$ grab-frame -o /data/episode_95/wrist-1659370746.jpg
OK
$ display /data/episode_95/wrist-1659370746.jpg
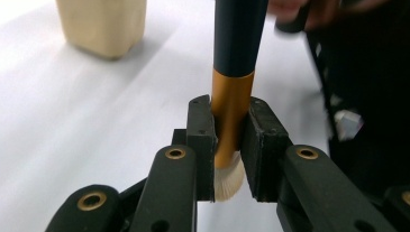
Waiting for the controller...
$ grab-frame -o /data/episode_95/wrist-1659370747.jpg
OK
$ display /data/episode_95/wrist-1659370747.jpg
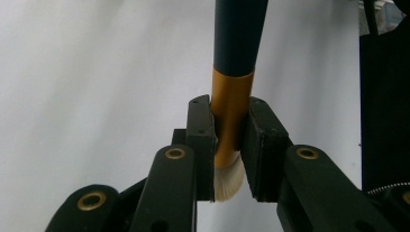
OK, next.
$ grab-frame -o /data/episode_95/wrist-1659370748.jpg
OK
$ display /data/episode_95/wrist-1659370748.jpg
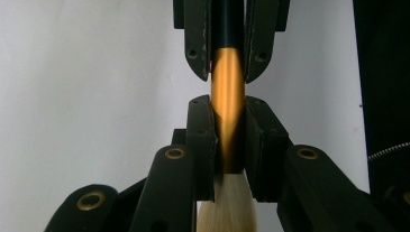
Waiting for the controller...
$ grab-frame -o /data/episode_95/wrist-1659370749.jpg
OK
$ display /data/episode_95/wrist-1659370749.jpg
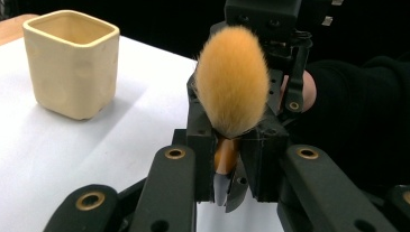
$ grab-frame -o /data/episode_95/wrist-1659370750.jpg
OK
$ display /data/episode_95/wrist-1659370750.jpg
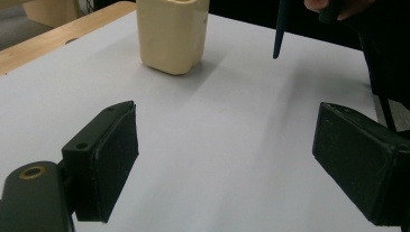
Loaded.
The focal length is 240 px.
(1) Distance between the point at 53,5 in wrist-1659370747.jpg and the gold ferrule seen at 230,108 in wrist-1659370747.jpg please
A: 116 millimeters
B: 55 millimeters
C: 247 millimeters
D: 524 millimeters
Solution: C
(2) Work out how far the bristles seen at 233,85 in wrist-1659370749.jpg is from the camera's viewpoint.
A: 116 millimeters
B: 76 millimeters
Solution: B
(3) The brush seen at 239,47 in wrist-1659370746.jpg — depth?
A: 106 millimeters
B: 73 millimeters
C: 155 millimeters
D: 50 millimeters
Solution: B
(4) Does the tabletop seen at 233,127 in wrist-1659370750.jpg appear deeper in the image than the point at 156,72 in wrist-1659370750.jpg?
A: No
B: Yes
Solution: A
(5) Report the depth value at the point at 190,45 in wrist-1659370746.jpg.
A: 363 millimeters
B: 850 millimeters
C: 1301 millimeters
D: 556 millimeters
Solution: A
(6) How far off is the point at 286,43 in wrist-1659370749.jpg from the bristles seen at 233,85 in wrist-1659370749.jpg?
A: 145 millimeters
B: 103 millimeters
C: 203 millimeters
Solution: B
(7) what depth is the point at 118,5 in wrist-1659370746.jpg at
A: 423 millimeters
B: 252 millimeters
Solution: B
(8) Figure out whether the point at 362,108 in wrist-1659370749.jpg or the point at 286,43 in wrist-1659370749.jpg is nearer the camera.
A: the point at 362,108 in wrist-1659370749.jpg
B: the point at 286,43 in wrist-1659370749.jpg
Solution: B
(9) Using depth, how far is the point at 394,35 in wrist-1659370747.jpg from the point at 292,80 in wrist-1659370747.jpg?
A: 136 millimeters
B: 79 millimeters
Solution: A
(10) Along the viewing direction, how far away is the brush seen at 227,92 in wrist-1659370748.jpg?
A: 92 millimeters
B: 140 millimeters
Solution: A
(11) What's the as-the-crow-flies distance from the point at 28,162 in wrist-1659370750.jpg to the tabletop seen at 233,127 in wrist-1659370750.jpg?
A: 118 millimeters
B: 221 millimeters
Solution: B
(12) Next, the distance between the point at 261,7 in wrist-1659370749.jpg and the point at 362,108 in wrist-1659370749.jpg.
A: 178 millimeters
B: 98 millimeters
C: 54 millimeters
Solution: A
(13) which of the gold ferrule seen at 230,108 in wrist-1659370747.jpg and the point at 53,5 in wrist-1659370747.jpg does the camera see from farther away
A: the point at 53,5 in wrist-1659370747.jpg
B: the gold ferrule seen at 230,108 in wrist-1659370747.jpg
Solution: A
